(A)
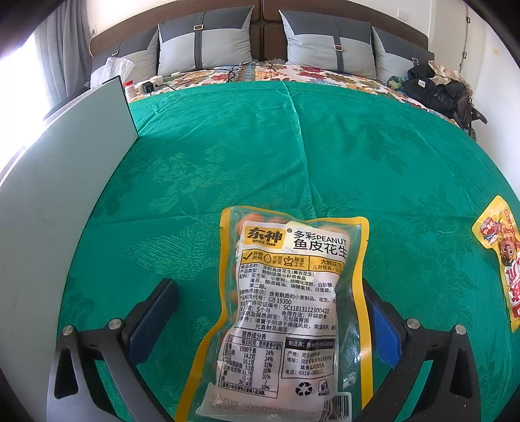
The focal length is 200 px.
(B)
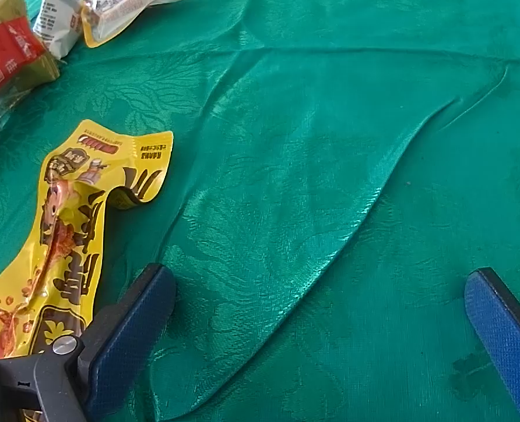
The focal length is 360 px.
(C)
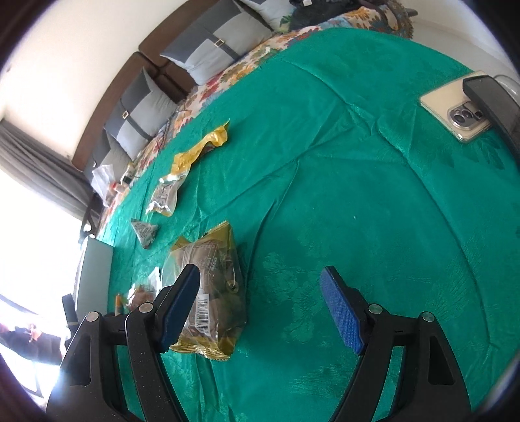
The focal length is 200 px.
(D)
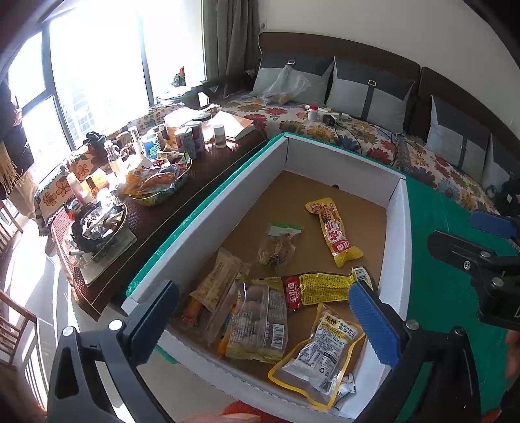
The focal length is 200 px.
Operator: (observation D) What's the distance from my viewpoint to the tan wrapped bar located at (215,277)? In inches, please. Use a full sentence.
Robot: Looking through the camera, the tan wrapped bar located at (215,277) is about 11.7 inches away.
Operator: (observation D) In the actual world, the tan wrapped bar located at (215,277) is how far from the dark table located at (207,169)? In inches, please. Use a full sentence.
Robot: The real-world distance between the tan wrapped bar located at (215,277) and the dark table located at (207,169) is approximately 18.3 inches.
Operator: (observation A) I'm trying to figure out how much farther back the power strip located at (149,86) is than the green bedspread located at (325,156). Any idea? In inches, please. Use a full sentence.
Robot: From the camera, the power strip located at (149,86) is more distant than the green bedspread located at (325,156) by 17.5 inches.
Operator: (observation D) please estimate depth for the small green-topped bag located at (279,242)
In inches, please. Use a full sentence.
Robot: The camera sees the small green-topped bag located at (279,242) at a depth of 13.8 inches.
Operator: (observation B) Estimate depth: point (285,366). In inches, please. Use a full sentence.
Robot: The estimated depth of point (285,366) from the camera is 4.1 inches.
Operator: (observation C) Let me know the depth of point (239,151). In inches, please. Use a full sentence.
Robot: The distance from the camera to point (239,151) comes out to 11.3 inches.
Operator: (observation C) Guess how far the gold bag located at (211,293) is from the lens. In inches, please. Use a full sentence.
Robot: Relative to the camera, the gold bag located at (211,293) sits at a depth of 5.7 inches.
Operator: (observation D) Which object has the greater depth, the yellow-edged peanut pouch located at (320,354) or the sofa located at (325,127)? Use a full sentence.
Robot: Comparing the yellow-edged peanut pouch located at (320,354) with the sofa located at (325,127), the object at greater depth is the sofa.
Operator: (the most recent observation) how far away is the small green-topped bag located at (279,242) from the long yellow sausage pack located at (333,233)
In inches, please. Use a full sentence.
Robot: The actual distance between the long yellow sausage pack located at (333,233) and the small green-topped bag located at (279,242) is close to 4.2 inches.
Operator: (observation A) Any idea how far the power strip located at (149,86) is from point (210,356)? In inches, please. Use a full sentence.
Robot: A string stretched from the power strip located at (149,86) to point (210,356) would measure 39.1 inches.
